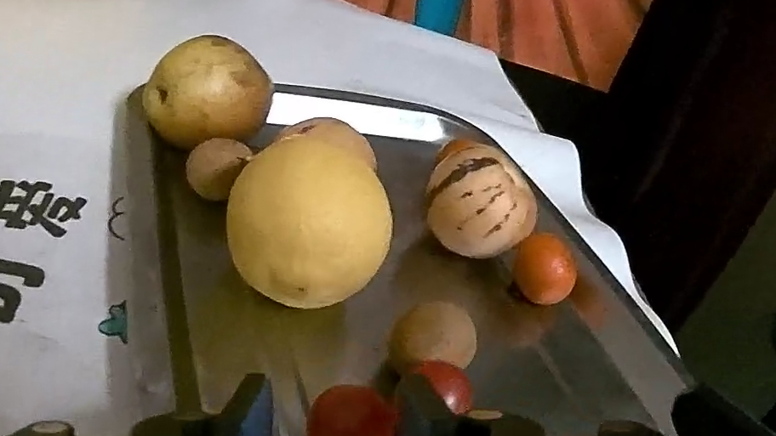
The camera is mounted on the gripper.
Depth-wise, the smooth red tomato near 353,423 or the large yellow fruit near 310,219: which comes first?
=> the smooth red tomato
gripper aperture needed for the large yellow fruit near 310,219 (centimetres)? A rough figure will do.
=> 6 centimetres
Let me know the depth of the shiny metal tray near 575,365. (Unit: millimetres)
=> 232 millimetres
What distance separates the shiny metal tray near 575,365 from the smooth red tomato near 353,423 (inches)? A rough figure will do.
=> 4 inches
